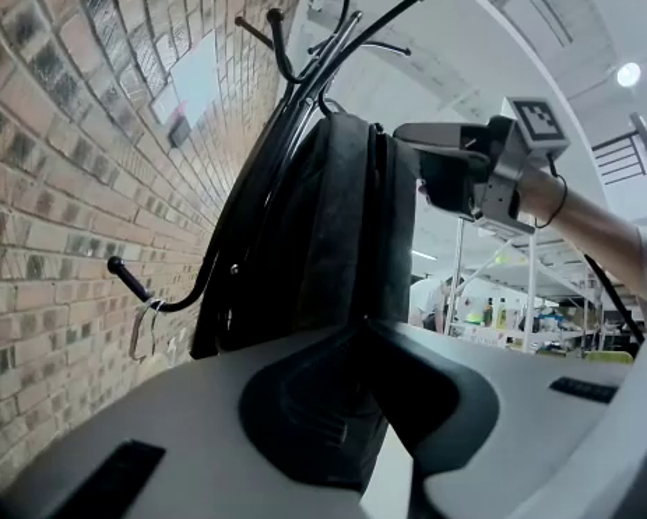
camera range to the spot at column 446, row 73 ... 1085 millimetres.
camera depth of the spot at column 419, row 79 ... 1229 millimetres.
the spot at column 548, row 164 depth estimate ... 138 millimetres.
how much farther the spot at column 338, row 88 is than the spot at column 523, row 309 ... 404 millimetres.
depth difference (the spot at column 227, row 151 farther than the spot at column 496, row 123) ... 975 millimetres.
